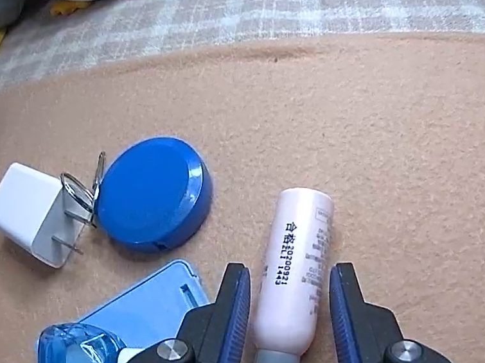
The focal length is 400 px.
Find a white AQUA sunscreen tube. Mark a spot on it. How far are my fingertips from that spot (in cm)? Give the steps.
Where the fingertips would meet: pixel (292, 283), depth ~ 12.9 cm
White AQUA sunscreen tube: pixel (284, 319), depth ~ 11.3 cm
Ahead = object depth - fingertip depth = 11.3 - 12.9 = -1.6 cm
Right of the fingertips ~ -0.2 cm
Down from the fingertips ~ 0.7 cm
Total distance = sqrt(ahead**2 + right**2 + down**2) = sqrt((-1.6)**2 + (-0.2)**2 + 0.7**2) = 1.8 cm
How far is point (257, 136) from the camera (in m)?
0.175
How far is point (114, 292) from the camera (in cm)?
14.7
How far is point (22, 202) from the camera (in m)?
0.149
